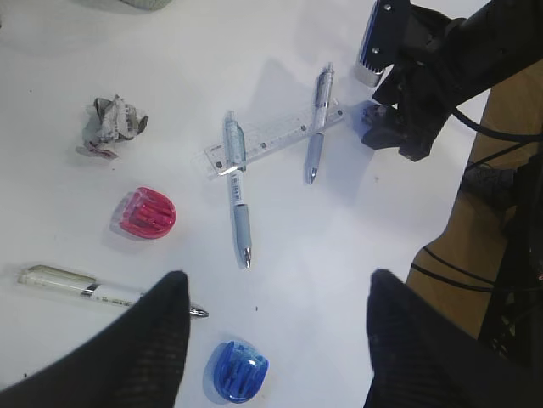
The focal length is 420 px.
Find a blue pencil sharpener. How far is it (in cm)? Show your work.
Pixel: (240, 369)
Endpoints: (217, 362), (260, 384)
Apparent size = √((260 − 217)² + (384 − 362)²) = 48 px
True size ≈ 3.7 cm
Distance from the camera = focal length × true size ÷ apparent size = 420 × 3.7 ÷ 48 = 32.4 cm
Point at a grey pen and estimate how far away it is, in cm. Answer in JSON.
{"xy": [325, 81], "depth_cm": 44.7}
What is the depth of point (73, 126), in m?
0.347
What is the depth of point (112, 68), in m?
0.375
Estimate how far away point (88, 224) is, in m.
0.328
